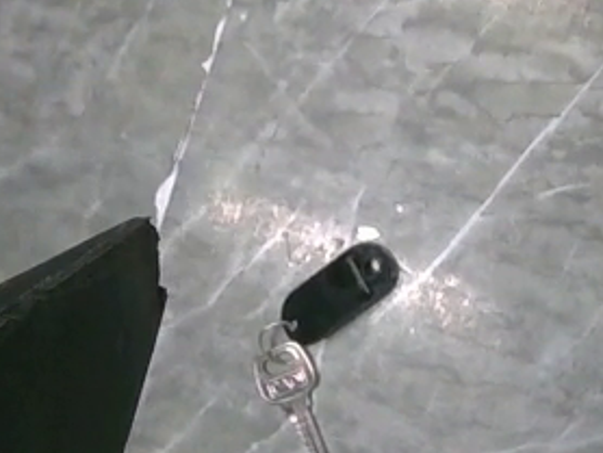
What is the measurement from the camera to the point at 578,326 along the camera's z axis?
11.16 inches

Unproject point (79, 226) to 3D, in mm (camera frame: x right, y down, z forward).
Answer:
(-90, -1, 371)

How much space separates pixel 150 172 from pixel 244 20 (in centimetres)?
7.2

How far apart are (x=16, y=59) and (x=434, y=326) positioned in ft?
0.696

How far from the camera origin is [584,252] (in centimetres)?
28.0

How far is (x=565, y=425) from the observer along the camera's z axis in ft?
0.947

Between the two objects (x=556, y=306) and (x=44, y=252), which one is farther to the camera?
(x=44, y=252)

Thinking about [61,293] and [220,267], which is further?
[220,267]

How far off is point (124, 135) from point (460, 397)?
0.169 metres

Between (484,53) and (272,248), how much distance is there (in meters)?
0.109

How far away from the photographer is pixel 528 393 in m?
0.293

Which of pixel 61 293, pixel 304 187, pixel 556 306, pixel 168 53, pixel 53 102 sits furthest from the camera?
pixel 53 102

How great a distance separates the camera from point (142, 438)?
1.199 feet

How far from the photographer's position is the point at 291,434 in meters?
0.335

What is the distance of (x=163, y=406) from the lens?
360 millimetres

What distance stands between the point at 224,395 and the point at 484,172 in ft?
0.445

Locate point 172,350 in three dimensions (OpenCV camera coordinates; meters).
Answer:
(-0.050, 0.048, 0.356)

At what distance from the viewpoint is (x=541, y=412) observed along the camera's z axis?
0.957ft

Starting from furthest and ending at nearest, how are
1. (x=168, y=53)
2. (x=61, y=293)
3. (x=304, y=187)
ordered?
(x=168, y=53) → (x=304, y=187) → (x=61, y=293)

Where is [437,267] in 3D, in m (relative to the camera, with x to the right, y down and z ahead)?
(0.048, 0.015, 0.304)

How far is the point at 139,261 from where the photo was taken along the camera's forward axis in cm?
14.6

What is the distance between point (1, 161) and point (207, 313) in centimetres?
11.7
